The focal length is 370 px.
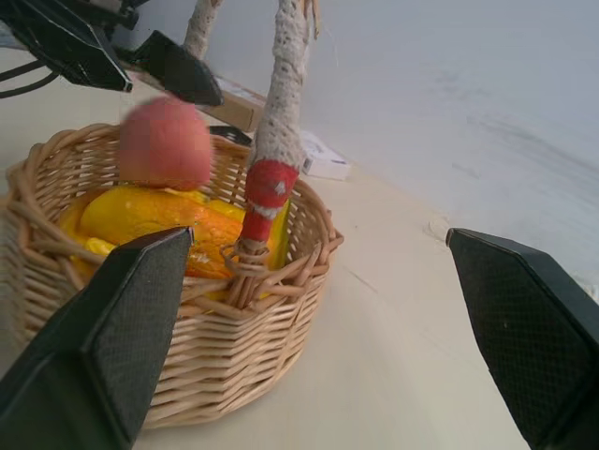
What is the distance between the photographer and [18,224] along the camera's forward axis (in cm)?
15.7

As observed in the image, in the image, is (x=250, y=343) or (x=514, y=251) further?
(x=250, y=343)

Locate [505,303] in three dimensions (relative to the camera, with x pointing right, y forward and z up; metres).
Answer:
(0.042, 0.074, -0.016)

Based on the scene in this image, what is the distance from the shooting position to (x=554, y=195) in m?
0.611

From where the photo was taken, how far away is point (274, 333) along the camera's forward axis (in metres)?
0.185

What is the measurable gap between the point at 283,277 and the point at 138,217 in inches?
3.96

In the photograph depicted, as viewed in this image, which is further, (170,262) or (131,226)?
(131,226)

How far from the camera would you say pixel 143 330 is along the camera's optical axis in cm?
6.9

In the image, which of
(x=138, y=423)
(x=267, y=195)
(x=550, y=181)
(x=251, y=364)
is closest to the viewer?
(x=138, y=423)

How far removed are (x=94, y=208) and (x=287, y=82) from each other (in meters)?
0.150

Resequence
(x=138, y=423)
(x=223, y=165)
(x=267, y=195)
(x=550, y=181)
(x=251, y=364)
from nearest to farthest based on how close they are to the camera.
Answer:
1. (x=138, y=423)
2. (x=267, y=195)
3. (x=251, y=364)
4. (x=223, y=165)
5. (x=550, y=181)

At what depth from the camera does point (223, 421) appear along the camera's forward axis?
0.209 metres

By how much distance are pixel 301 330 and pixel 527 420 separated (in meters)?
0.155

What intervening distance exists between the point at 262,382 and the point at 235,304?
0.247ft

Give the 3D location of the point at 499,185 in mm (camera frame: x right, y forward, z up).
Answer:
(364, 655, 67)

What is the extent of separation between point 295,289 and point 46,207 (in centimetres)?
16.0

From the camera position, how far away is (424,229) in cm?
61.2

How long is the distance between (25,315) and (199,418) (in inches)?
3.84

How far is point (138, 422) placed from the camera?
6.8 centimetres

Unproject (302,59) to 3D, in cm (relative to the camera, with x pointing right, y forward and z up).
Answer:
(0.3, 13.4, 5.9)

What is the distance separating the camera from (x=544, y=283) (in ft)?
0.214

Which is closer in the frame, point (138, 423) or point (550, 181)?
point (138, 423)

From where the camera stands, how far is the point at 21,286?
0.543 feet
